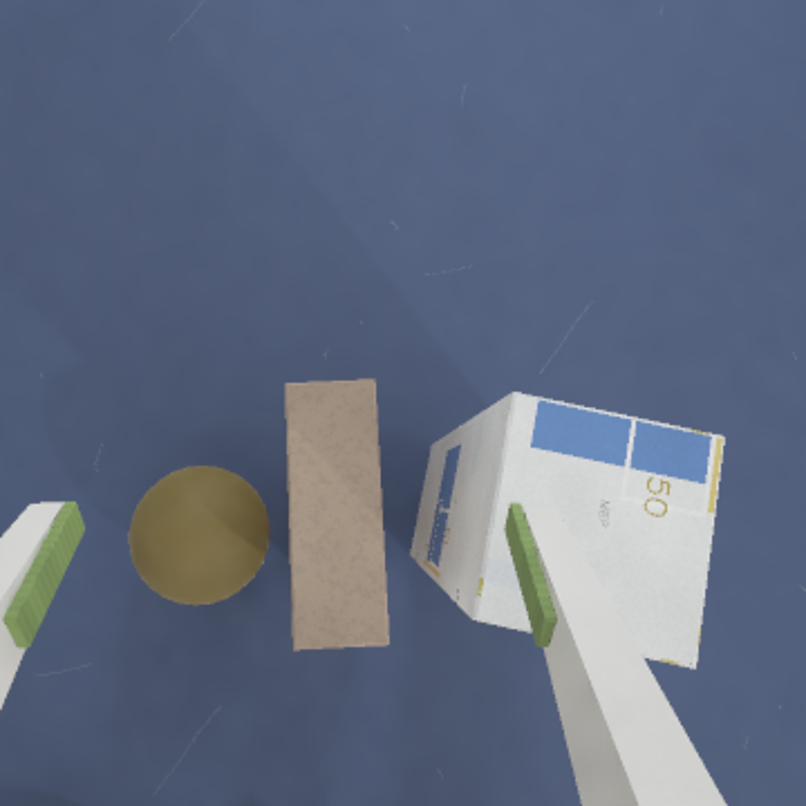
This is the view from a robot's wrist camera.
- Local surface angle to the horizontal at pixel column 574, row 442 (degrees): 0 degrees
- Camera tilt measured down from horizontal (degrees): 80 degrees
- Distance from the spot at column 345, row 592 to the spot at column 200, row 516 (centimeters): 8.5 cm
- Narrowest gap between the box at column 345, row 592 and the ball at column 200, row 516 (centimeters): 1.8 cm
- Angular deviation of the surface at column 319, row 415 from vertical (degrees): 90 degrees
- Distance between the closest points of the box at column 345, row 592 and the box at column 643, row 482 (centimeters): 1.7 cm
